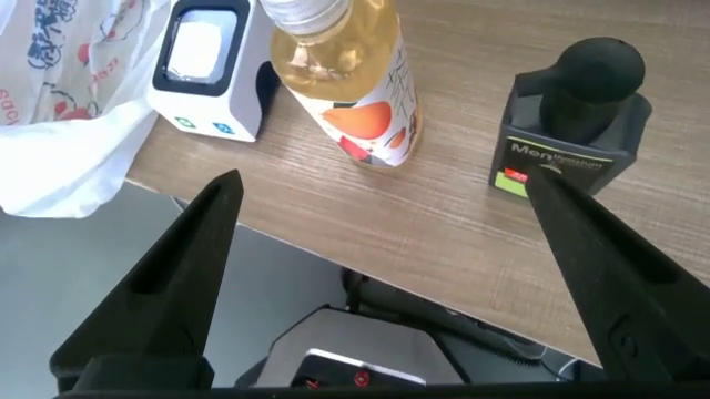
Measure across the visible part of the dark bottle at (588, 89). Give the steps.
Real size ≈ 3.2 cm
Endpoints: (554, 67), (622, 111)
Apparent size = √((622 − 554)² + (111 − 67)²) = 81 px
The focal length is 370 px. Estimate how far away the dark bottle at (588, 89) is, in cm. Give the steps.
Depth = focal length × real size / apparent size = 370 × 3.2 / 81 = 14.6 cm
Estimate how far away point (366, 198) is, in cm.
30.1
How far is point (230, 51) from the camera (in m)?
0.302
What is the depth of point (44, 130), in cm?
33.4
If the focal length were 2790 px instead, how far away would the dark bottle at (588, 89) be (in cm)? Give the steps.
Depth = focal length × real size / apparent size = 2790 × 3.2 / 81 = 110.2 cm
